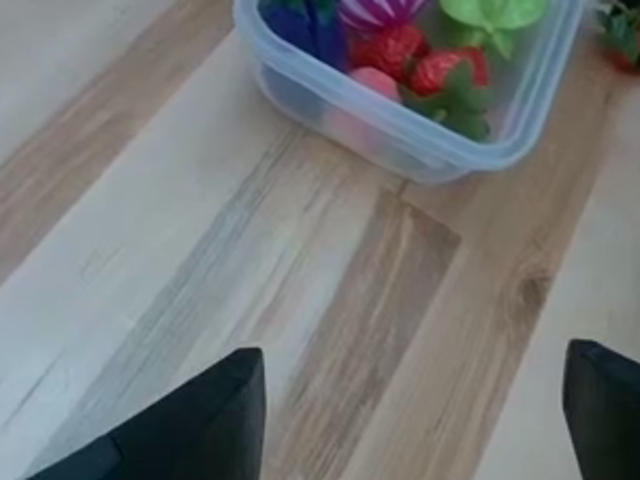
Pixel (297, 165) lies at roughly 11 inches from the camera.
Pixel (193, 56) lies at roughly 12 inches from the camera.
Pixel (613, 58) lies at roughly 14 inches from the camera.
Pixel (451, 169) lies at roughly 10 inches from the camera.
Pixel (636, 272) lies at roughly 12 inches from the camera.
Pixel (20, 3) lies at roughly 11 inches from the camera.
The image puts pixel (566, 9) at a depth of 11 inches.
